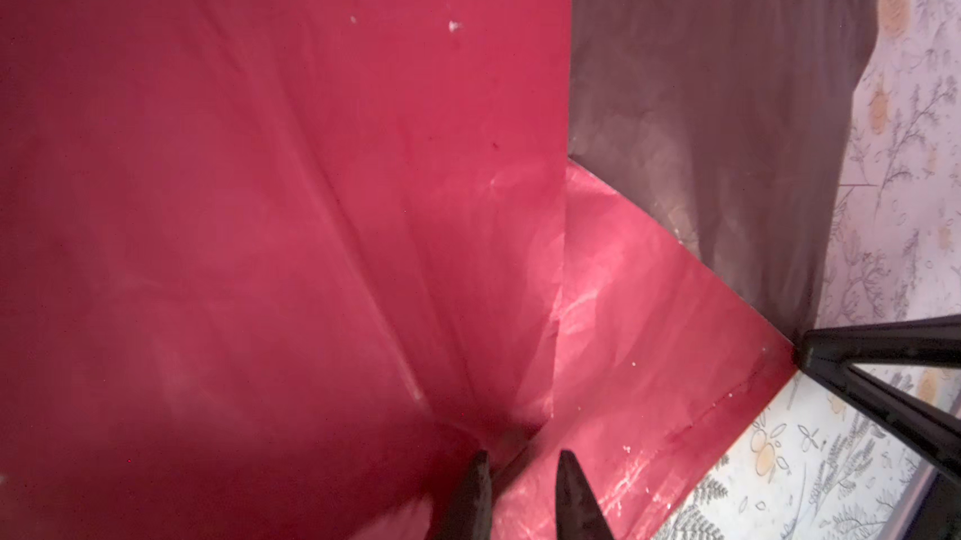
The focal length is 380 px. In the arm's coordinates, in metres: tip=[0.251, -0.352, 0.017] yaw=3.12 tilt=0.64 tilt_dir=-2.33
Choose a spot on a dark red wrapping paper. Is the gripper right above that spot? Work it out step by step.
Dark red wrapping paper: at (324, 288)
Going straight down, the gripper lands at: (514, 463)
Error right in the image ≈ -0.043 m
Error up in the image ≈ 0.045 m
Image right, in the arm's axes = (cos(yaw), sin(yaw)) = (cos(3.12), sin(3.12)) = (-1.000, 0.022)
Image up, in the arm's axes = (-sin(yaw), cos(yaw)) = (-0.022, -1.000)
Move = error right × image right + error up × image up = -0.043 × (-1.000, 0.022) + 0.045 × (-0.022, -1.000) = (0.042, -0.046) m
New position = tip + move = (0.251, -0.352) + (0.042, -0.046) = (0.293, -0.398) m
Distance to move = √(0.042² + (-0.046)²) = 0.062 m
Lined up (within 0.02 m)? 0.062 ≥ 0.02, so no
